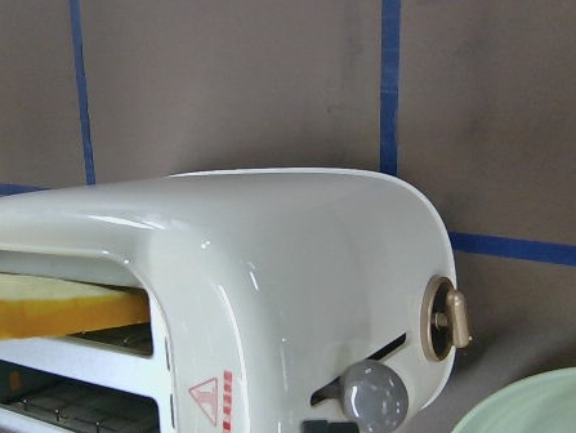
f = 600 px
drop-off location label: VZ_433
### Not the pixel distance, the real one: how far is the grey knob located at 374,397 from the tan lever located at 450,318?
9.6cm

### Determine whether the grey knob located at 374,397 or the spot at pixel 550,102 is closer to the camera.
The grey knob located at 374,397

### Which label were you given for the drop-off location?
The drop-off location label I was given is VZ_433.

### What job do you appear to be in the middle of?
I seem to be making toast with a toaster that already has something bread-like in one slot.

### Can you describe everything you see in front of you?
A glossy appliance with two long slots sits on a brownish surface marked with strips of tape, and a slice of something like bread is in one slot. Its end has a round knob on a slanted track and a turning dial with a raised handle. Part of a pale, curved object, perhaps a plate or bowl, shows at the lower right.

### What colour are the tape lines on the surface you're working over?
Blue

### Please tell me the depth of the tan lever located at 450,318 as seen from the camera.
26.9cm

